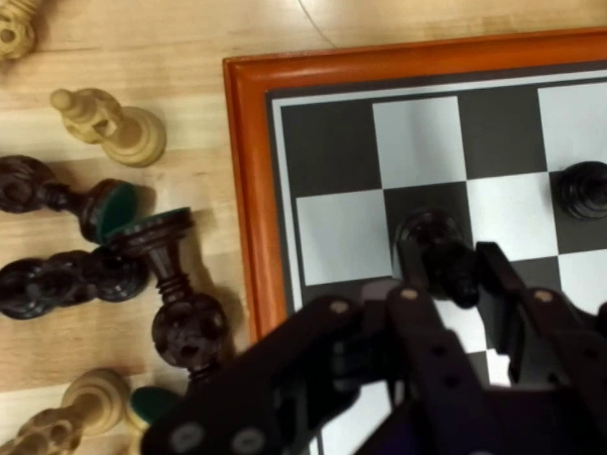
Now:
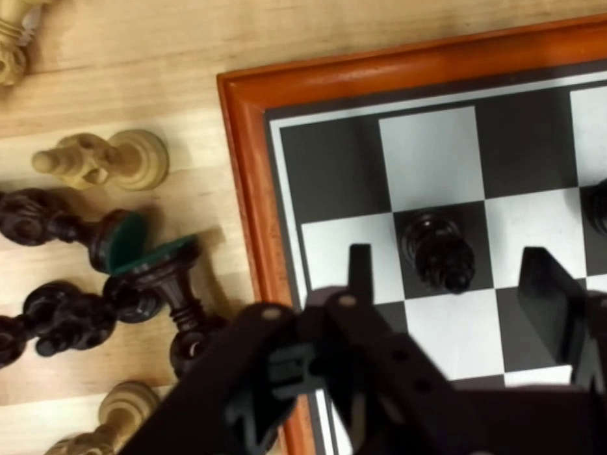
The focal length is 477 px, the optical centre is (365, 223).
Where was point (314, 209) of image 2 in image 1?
[309, 184]
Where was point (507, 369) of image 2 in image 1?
[489, 345]
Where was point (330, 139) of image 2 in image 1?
[327, 119]
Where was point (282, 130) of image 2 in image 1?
[283, 108]
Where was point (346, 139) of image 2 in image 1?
[341, 121]
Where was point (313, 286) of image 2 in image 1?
[305, 258]
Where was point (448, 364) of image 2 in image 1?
hidden
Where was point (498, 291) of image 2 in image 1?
hidden
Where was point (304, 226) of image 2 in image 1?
[299, 200]
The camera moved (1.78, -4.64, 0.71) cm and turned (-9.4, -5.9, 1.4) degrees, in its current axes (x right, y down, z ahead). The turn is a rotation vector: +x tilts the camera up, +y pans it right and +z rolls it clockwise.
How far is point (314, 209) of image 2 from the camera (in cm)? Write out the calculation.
In image 1: (309, 184)
Lens distortion: small
Without the rotation = (309, 184) rotated by (9.4, 5.9, -1.4) degrees = (356, 105)
Disparity in y = 105 − 209 = -104 px
Pixels from centre = 105 − 223 = -118 px
Depth = (focal length × move down − pixels from centre × move ahead) / disparity = (477 × (-4.64) − (-118) × 0.71) / (-104) = (-2213.28 − (-83.78)) / (-104) = -2129.5 / (-104) = 20.5 cm
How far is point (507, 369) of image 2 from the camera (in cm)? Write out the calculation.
In image 1: (489, 345)
Lens distortion: small
Without the rotation = (489, 345) rotated by (9.4, 5.9, -1.4) degrees = (541, 263)
Disparity in y = 263 − 369 = -106 px
Pixels from centre = 263 − 223 = 40 px
Depth = (focal length × move down − pixels from centre × move ahead) / disparity = (477 × (-4.64) − 40 × 0.71) / (-106) = (-2213.28 − 28.4) / (-106) = -2241.68 / (-106) = 21.1 cm
